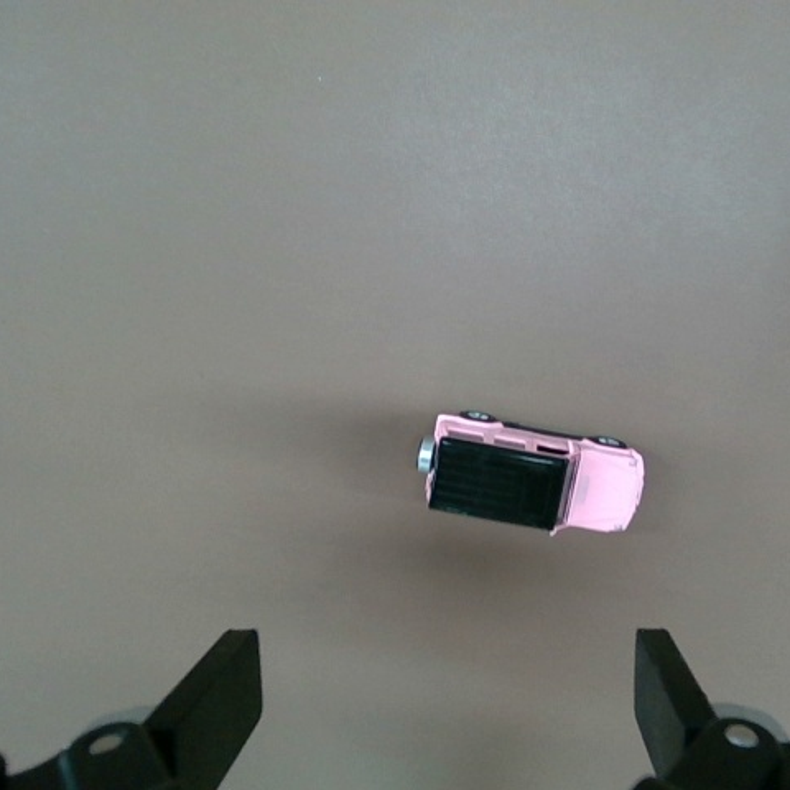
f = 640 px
Question: Looking at the wrist feed, should the fingers be moved up or down to point at the pink jeep toy?
Answer: Up, in its own frame.

Question: Give the horizontal offset in the image from the fingertips to the pink jeep toy. [inches]
Answer: Best guess: 0.5 in right.

Question: Give the depth of the pink jeep toy relative to the camera. [inches]
Answer: It's about 13.5 in away.

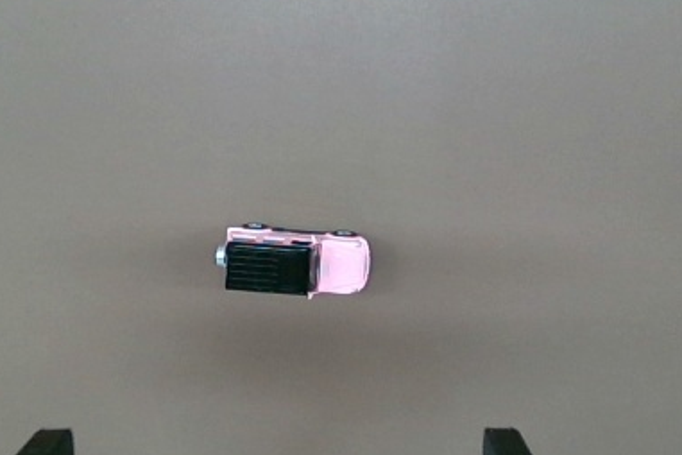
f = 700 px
Question: Give the horizontal offset in the image from the fingertips to the pink jeep toy. [inches]
Answer: Best guess: 1.5 in left.

Question: Give the depth of the pink jeep toy relative to the camera. [inches]
Answer: It's about 22.7 in away.

